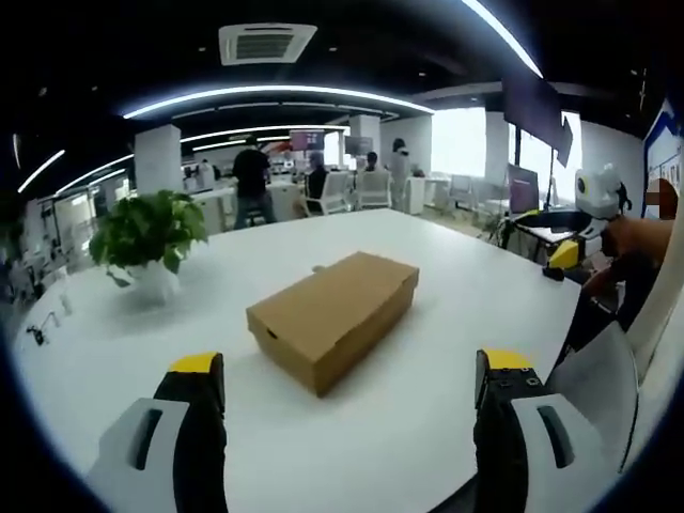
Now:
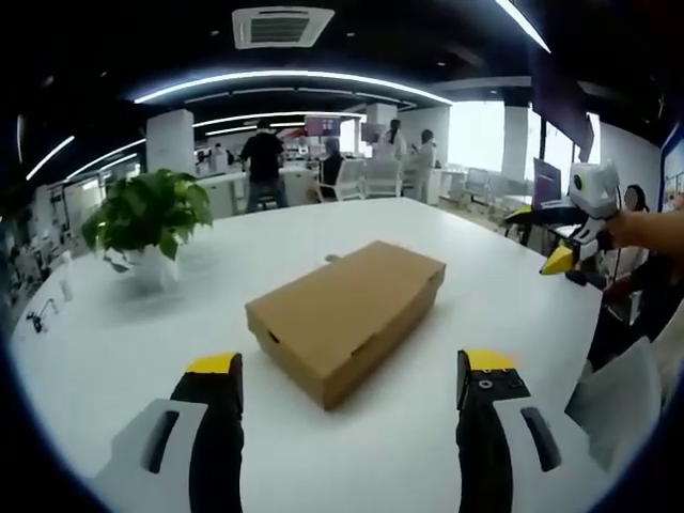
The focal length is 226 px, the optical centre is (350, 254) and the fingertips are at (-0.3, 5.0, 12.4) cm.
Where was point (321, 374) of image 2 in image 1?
[312, 360]
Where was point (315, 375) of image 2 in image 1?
[307, 361]
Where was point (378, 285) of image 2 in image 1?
[358, 289]
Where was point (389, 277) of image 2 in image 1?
[368, 282]
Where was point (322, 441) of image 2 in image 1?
[315, 422]
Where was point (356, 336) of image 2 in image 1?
[339, 329]
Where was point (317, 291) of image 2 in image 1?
[307, 295]
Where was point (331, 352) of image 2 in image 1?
[319, 343]
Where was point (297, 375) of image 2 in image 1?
[291, 367]
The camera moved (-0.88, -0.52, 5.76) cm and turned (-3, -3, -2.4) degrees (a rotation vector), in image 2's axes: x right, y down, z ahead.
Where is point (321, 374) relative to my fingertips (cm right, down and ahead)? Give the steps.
In image 1: (312, 360)
Lens distortion: too large to triangulate
Depth ≈ 18.6 cm
Right of the camera ≈ -2.7 cm
Down from the camera ≈ 11.0 cm
Offset = (right, down, depth) - fingertips = (-2.7, 11.0, 18.6) - (-0.3, 5.0, 12.4) = (-2.4, 6.0, 6.2) cm
Would the fingertips close on that exact spot? no
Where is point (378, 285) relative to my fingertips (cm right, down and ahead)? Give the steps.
In image 1: (358, 289)
Lens distortion: small
Without the rotation = (358, 289) rotated by (3, 3, 2.4) degrees = (369, 278)
Shift in x = 369 - 378 = -9 px, too small to triangulate
Depth ≈ 32.1 cm
Right of the camera ≈ 4.1 cm
Down from the camera ≈ 4.5 cm
Offset = (right, down, depth) - fingertips = (4.1, 4.5, 32.1) - (-0.3, 5.0, 12.4) = (4.4, -0.5, 19.7) cm
Would the fingertips close on that exact spot? no
